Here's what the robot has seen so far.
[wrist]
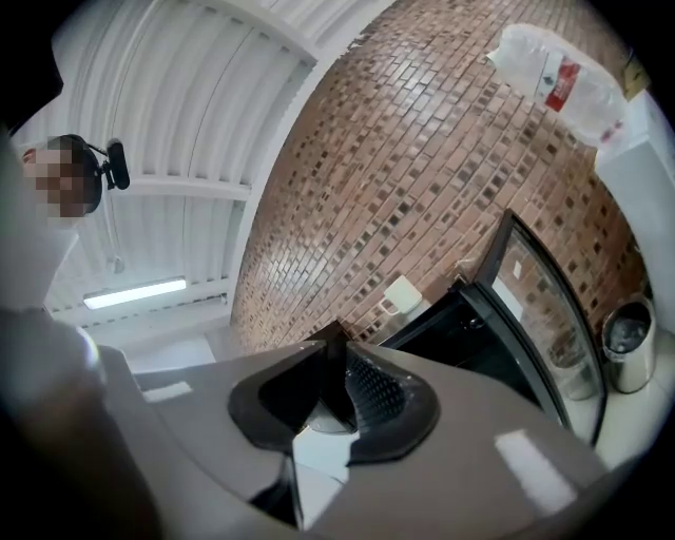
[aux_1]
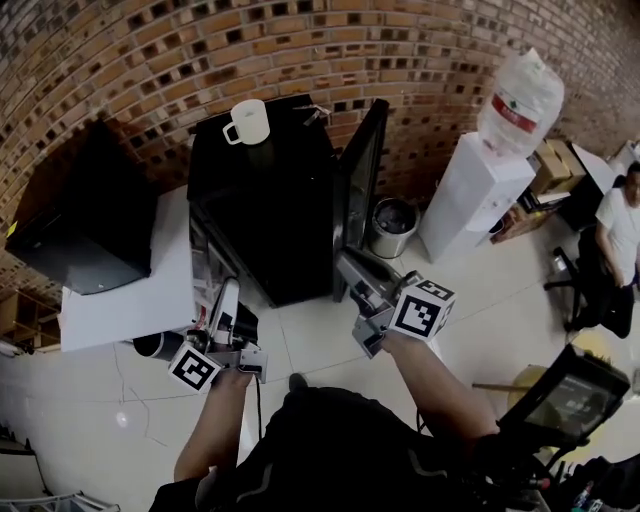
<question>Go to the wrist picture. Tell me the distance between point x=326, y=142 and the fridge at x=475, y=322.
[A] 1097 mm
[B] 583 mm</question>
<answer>[A] 1097 mm</answer>
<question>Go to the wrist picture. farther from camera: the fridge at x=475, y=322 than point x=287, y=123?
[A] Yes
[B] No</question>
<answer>[B] No</answer>
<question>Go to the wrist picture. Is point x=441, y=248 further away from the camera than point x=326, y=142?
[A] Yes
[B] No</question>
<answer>[B] No</answer>
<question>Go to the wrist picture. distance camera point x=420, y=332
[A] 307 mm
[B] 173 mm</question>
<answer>[A] 307 mm</answer>
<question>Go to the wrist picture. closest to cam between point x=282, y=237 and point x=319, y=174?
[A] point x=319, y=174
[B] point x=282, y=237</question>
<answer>[A] point x=319, y=174</answer>
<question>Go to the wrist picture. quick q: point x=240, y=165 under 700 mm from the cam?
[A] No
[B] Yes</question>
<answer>[A] No</answer>
